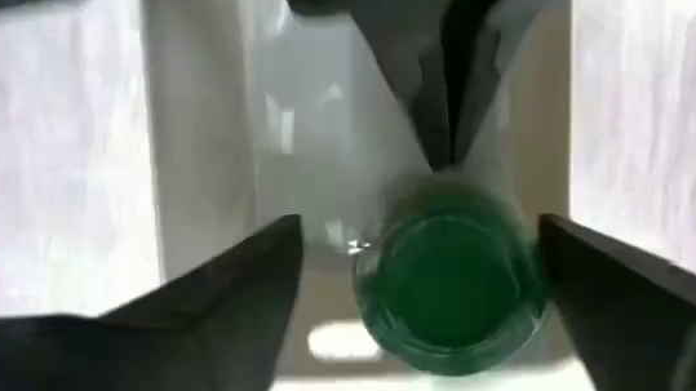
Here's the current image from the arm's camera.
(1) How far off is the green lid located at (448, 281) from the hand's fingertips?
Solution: about 1.4cm
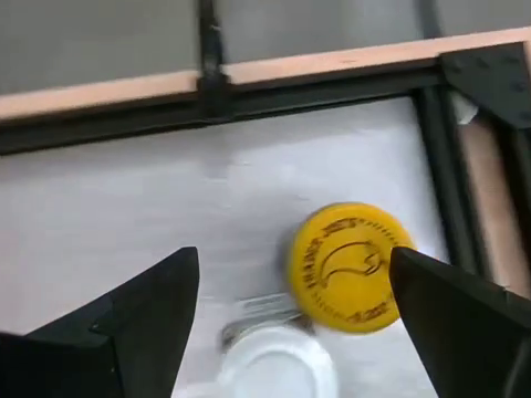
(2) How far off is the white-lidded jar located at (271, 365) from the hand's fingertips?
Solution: about 15.3cm
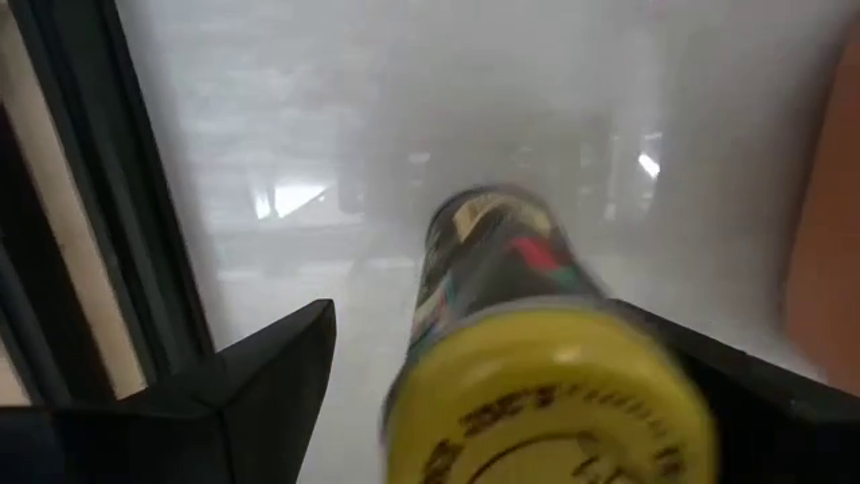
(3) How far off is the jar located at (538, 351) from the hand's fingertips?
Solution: about 5.8cm
